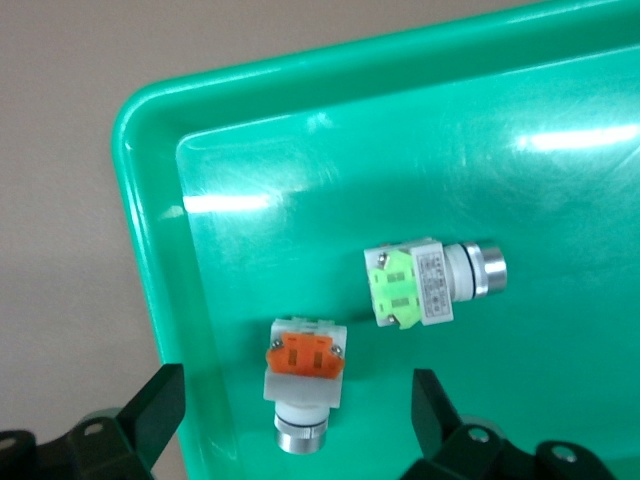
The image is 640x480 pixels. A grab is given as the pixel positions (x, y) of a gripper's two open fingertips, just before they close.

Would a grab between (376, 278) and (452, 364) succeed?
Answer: No

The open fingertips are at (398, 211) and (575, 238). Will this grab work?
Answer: No

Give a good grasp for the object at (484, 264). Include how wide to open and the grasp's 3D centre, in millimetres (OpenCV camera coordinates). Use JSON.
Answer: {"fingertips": [[422, 216], [436, 329]], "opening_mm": 59, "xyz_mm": [54, 15, 196]}

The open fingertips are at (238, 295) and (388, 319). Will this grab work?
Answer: No

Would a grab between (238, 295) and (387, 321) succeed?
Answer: No

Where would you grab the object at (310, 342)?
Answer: [[251, 371], [362, 379]]

